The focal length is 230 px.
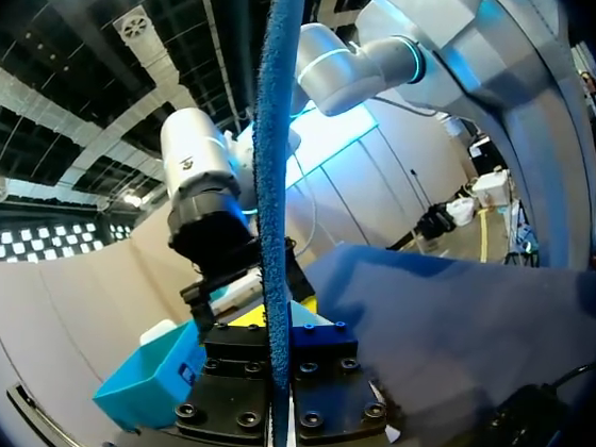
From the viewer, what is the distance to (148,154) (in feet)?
16.993

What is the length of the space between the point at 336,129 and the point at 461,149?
6.279 ft

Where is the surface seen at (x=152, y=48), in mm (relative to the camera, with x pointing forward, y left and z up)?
(2619, 2711, 3352)

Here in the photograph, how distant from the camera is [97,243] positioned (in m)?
4.966

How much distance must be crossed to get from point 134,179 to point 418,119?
7.545 m

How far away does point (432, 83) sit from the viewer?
38.8 centimetres

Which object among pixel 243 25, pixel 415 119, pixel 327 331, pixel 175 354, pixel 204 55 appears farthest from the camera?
pixel 204 55

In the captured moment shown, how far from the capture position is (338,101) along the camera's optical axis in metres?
0.340

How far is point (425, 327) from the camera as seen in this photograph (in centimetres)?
29.6

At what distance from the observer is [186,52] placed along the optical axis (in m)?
3.393

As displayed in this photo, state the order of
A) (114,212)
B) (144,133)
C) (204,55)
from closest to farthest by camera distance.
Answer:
(204,55), (144,133), (114,212)

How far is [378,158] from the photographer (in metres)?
2.220

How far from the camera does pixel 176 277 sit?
2.304 metres

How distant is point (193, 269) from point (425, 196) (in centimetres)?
273.4

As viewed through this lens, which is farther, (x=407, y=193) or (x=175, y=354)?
(x=407, y=193)

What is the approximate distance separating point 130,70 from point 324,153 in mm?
4433

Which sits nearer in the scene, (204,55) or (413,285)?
(413,285)

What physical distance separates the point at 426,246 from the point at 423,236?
0.193 meters

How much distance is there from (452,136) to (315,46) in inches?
110.07

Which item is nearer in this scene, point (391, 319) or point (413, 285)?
point (391, 319)

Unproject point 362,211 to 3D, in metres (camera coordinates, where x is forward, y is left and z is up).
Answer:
(2.225, -0.656, 0.121)

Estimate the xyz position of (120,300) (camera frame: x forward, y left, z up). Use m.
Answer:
(1.778, 1.899, -0.868)

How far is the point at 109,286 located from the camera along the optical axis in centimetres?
172.6
